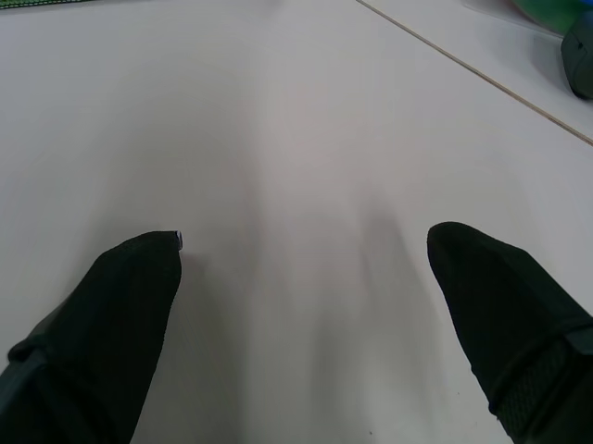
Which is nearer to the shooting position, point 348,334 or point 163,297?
point 163,297

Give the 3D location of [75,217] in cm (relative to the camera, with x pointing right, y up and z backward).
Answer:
(-6.4, 0.1, -10.8)

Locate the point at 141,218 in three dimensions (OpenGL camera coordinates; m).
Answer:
(-0.046, 0.000, -0.112)

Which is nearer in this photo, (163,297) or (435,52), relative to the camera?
(163,297)

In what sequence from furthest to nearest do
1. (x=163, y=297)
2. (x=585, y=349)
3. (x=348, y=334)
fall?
(x=348, y=334) → (x=163, y=297) → (x=585, y=349)

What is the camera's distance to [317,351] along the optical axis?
103 mm

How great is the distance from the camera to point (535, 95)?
216mm

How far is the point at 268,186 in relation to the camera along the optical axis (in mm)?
131

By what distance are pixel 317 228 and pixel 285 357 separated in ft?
0.146

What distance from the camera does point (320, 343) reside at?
0.343ft

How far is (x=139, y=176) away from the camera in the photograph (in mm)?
121

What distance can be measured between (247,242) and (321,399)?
0.165 feet

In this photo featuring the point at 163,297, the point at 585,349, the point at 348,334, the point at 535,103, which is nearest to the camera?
the point at 585,349

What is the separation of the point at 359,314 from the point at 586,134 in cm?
19.1

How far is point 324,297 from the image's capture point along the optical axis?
0.369 ft

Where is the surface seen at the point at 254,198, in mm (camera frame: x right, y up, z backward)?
(-13, 7, -127)

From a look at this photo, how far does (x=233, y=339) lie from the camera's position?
99 millimetres

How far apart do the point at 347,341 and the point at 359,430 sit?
0.90 inches

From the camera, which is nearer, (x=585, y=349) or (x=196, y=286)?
(x=585, y=349)

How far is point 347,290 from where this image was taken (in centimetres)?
11.5

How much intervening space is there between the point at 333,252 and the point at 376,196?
0.108ft

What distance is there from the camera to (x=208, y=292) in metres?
0.105

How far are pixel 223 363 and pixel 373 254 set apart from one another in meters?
0.060
